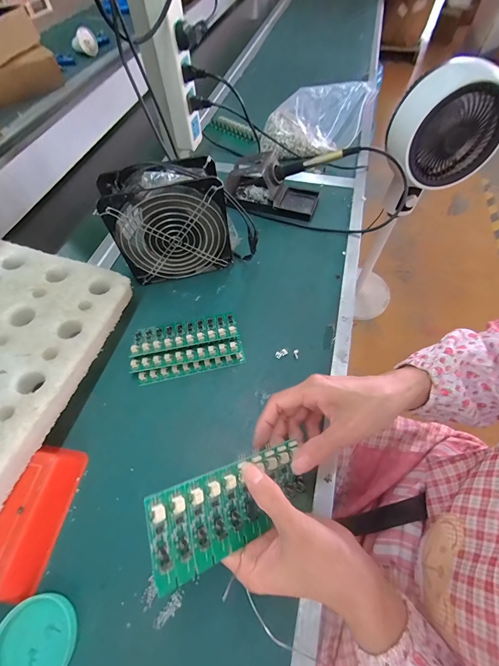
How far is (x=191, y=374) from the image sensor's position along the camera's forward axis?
1.214 feet

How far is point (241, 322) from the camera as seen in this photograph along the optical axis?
0.410 m

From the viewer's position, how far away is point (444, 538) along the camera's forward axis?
0.253 metres

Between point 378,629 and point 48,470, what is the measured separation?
30.5cm

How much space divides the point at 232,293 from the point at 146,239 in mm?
138

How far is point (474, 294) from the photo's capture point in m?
1.473

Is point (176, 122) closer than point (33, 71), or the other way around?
point (176, 122)

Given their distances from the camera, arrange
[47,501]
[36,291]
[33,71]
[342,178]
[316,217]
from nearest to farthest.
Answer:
[47,501], [36,291], [316,217], [342,178], [33,71]

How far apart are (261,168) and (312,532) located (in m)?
0.500

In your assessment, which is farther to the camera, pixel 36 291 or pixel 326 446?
pixel 36 291

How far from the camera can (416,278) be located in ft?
4.862

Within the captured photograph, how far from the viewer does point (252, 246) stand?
0.415m

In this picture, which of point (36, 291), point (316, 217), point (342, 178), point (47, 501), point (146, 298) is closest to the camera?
point (47, 501)

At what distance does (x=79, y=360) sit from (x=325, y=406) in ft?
0.877

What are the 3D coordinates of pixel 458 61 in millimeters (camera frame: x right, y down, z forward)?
(461, -600, 641)

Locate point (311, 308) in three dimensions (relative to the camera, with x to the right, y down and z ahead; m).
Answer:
(0.090, -0.036, 0.422)

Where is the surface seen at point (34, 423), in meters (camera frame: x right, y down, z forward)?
(-0.209, 0.088, 0.282)

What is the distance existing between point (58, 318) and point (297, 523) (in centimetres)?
33.3

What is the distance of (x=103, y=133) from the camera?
0.530 m

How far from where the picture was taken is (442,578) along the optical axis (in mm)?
241

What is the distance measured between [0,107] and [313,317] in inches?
39.98

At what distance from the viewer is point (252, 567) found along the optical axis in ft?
0.697

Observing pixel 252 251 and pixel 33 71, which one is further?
pixel 33 71
